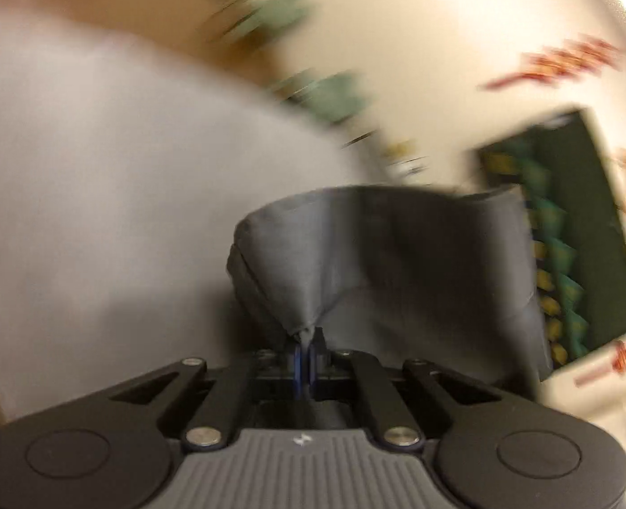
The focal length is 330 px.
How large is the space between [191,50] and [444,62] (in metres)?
1.323

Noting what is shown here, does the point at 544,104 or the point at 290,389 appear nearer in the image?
the point at 290,389

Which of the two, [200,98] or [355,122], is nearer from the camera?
[200,98]

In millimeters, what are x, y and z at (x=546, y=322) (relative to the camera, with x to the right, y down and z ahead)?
(1298, 369, 1489)

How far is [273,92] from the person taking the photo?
172.5cm

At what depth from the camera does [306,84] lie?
1.593 metres

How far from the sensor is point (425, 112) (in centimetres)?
163.8

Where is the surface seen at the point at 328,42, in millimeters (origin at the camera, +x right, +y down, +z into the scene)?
(101, -1295, 1747)

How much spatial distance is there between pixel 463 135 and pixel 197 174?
167.1cm

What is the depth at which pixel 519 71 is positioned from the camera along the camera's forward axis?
4.475ft

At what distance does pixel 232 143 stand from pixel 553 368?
2044mm

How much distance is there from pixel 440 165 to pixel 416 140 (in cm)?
18.8

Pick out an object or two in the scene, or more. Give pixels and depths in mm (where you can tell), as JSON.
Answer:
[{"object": "grey table", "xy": [101, 181], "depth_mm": 213}, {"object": "grey garment", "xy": [391, 266]}]

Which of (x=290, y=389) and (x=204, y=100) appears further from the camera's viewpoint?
(x=204, y=100)

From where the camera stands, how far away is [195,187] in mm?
301

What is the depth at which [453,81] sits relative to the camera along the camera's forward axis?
1532 mm

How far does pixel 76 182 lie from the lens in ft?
0.634

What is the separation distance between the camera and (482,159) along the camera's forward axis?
150.5cm
